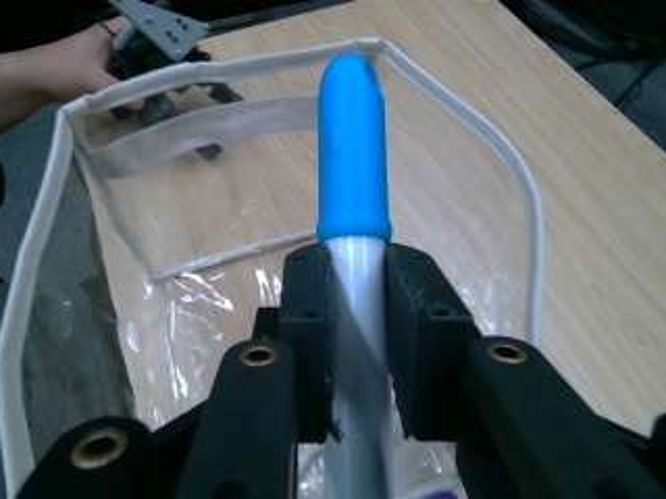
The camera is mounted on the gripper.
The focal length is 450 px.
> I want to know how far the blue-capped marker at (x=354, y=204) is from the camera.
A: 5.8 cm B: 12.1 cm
B
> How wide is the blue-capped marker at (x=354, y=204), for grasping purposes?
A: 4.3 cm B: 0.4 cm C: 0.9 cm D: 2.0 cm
D
